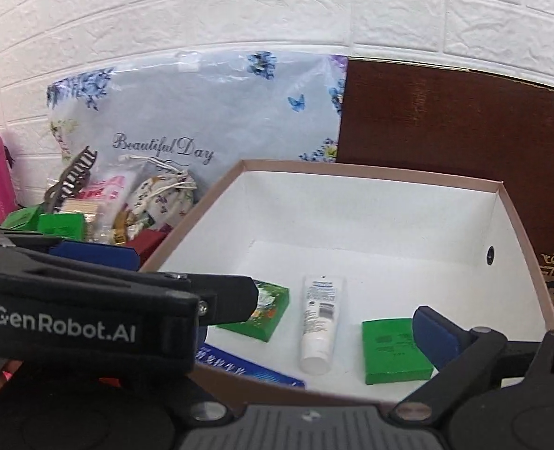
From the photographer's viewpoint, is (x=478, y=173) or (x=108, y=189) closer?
(x=478, y=173)

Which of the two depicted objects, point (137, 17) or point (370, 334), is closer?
point (370, 334)

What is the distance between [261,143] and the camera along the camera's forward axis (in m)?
0.390

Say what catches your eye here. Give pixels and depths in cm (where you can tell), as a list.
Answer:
- plain green box [393, 356]: 27.0 cm
- blue packet [246, 366]
- green patterned box [264, 317]
- hair clip [71, 179]: 40.8 cm
- white tube [320, 323]: 30.4 cm

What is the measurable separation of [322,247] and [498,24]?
0.339m

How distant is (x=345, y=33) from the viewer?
32.9 centimetres

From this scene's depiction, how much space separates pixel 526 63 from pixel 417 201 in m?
0.206

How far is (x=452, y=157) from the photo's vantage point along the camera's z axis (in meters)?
0.327

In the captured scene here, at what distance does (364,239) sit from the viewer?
0.404 metres

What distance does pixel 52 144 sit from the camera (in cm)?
52.8

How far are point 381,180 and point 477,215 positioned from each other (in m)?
0.115

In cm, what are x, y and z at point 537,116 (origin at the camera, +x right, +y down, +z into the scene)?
(26.2, -11.4, 27.2)

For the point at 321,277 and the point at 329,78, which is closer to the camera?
the point at 329,78

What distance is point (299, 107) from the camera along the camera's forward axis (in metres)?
0.354

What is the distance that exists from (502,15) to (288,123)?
0.269 m

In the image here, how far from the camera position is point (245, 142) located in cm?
39.5

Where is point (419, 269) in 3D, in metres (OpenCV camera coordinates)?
(0.164, 0.052, 0.380)

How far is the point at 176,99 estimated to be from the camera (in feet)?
1.292
